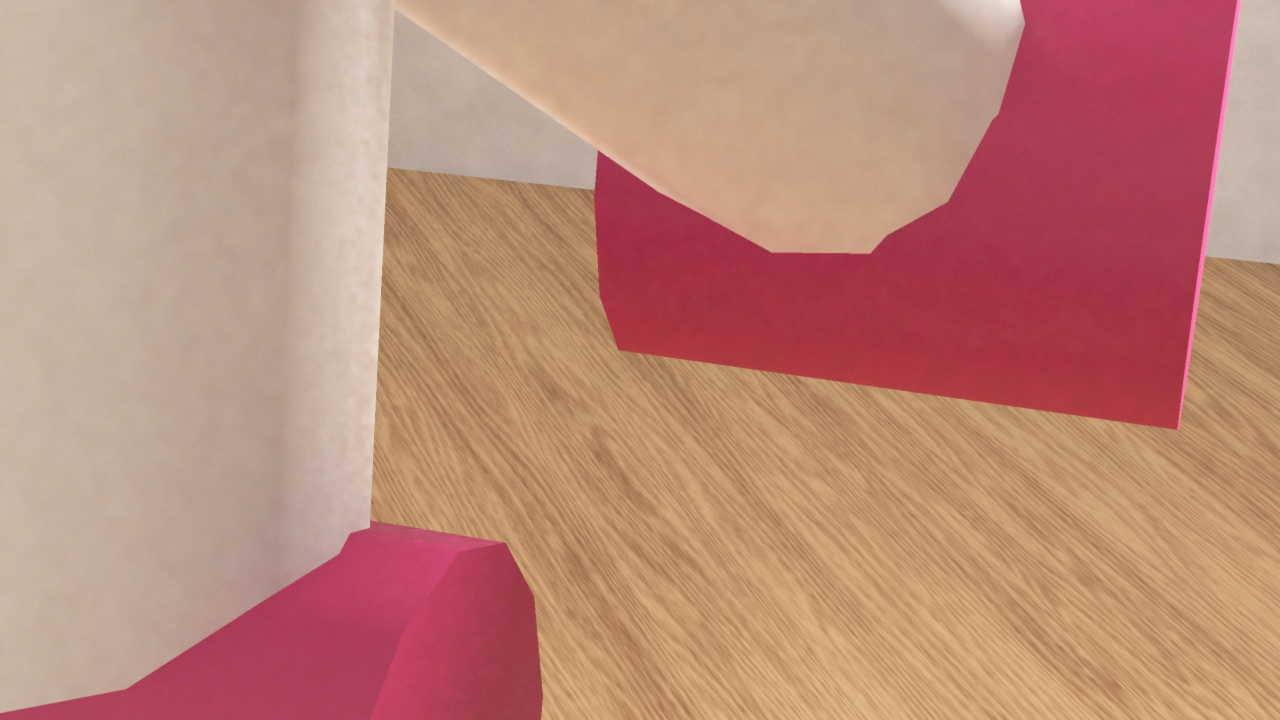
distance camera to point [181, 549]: 0.303m
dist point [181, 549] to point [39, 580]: 0.018m
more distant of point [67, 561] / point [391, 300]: point [391, 300]
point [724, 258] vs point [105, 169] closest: point [105, 169]
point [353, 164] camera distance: 0.309m
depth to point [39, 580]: 0.300m
